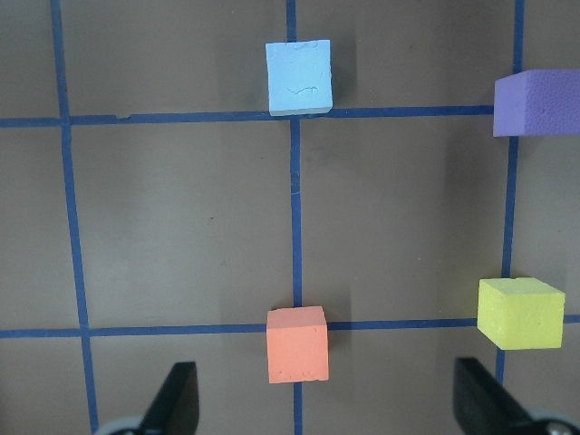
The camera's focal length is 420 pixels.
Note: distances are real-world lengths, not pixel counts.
Query: Pixel (313,304) and pixel (343,43): distance?
Result: roughly 285 mm
Query: Pixel (312,334) and pixel (14,406): distance?
Result: roughly 374 mm
Query: Pixel (198,97) and pixel (43,349): distance?
Result: roughly 339 mm
Query: Give the depth of pixel (312,334) relative to the camera.
Result: roughly 420 mm
Query: Find the depth of pixel (313,304).
Result: roughly 479 mm
Query: Checking: how far is pixel (343,43) from my camera right now?
Result: roughly 436 mm
Query: Along the viewing direction, how far away is pixel (43,349)?
Result: roughly 485 mm
Query: Pixel (14,406) is how far from the camera?
Result: roughly 496 mm
